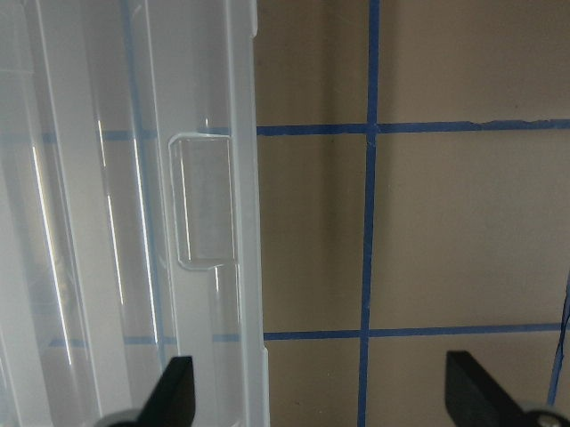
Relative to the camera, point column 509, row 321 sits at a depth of 49.0 centimetres.
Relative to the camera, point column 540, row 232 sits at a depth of 46.0 centimetres.
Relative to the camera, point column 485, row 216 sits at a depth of 45.4 centimetres.
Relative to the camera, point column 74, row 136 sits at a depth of 42.3 centimetres.
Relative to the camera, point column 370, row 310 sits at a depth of 48.3 centimetres.
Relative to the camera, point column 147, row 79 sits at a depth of 41.0 centimetres.
